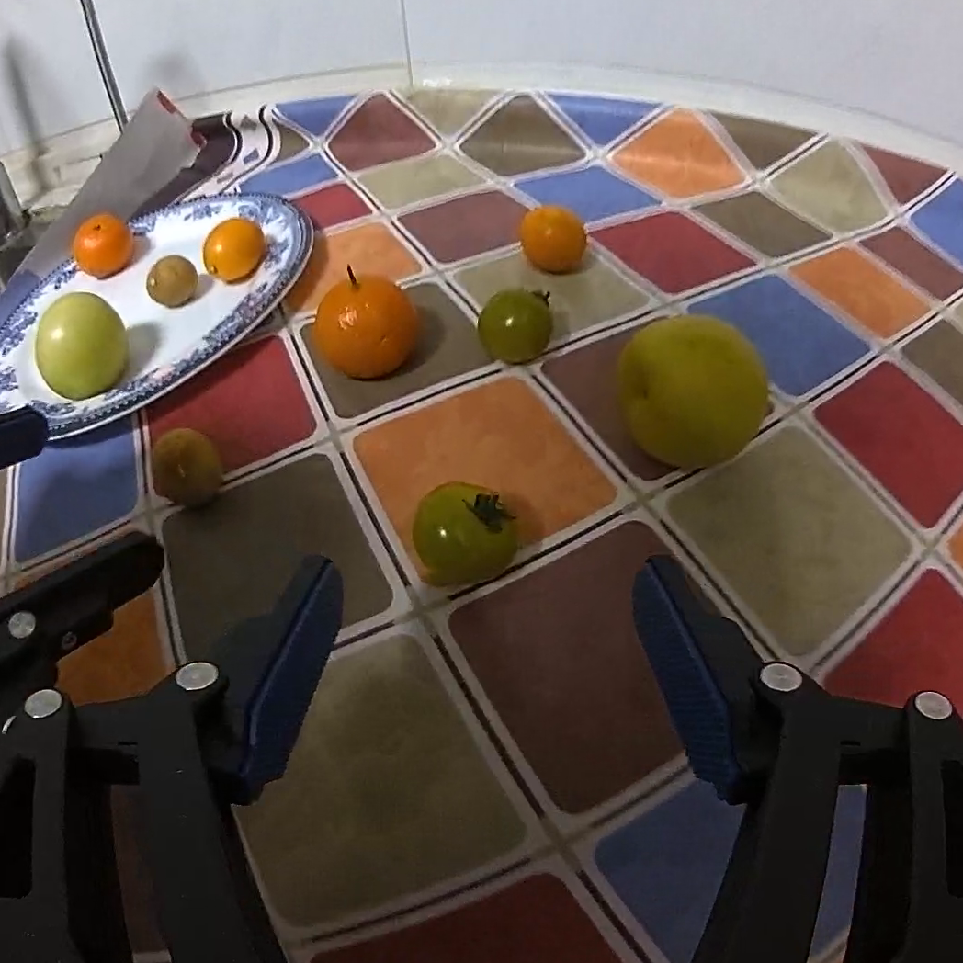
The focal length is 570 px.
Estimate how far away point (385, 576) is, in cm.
16.2
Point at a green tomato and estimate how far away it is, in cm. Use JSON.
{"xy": [464, 533], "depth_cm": 14.5}
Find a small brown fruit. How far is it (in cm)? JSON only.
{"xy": [188, 464], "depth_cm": 16.9}
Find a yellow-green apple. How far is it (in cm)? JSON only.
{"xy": [694, 390], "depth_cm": 15.5}
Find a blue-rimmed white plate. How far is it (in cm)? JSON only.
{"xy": [288, 239], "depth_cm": 28.4}
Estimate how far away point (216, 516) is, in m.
0.18
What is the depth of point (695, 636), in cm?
8.3
